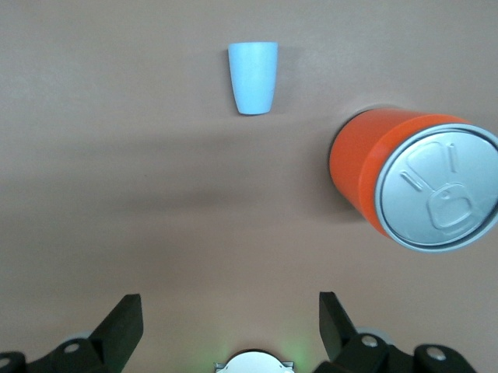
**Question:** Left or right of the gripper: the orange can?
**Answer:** right

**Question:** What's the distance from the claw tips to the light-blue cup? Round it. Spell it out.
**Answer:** thirty-seven centimetres

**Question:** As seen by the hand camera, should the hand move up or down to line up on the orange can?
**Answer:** up

